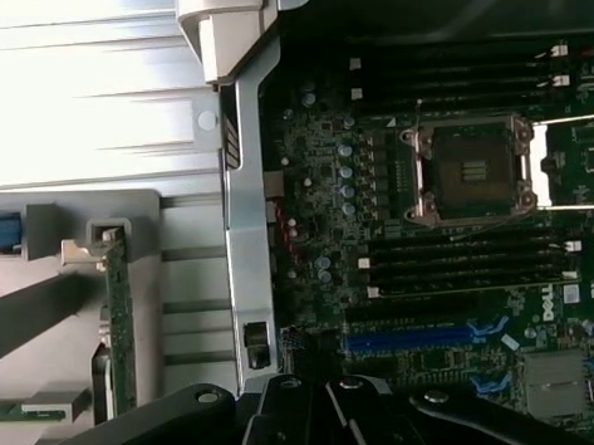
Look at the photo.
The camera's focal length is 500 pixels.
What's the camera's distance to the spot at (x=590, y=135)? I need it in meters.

~0.36m.

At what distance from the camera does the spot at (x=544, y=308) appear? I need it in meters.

~0.37m.

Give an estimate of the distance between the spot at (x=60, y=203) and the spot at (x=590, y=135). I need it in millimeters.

~391mm.

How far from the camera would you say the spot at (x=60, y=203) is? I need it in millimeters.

~360mm.

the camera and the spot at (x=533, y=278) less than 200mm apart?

No.

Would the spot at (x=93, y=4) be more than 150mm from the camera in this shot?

Yes.

